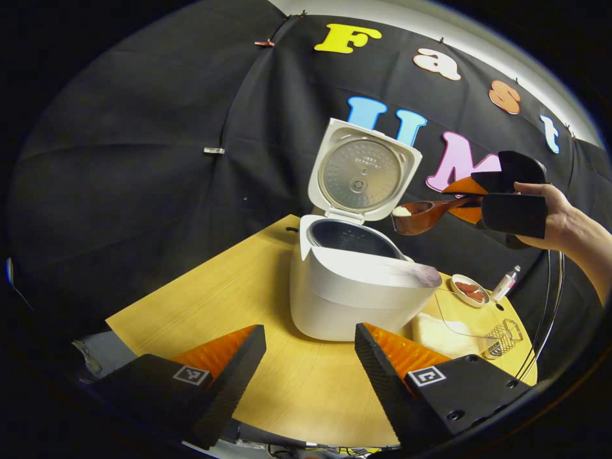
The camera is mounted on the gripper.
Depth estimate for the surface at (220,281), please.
39.7 centimetres

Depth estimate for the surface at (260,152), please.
81.4 centimetres

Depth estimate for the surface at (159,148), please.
52.2 centimetres

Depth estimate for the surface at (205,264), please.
43.2 centimetres

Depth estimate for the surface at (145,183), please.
53.2 centimetres

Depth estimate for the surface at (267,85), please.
68.9 centimetres

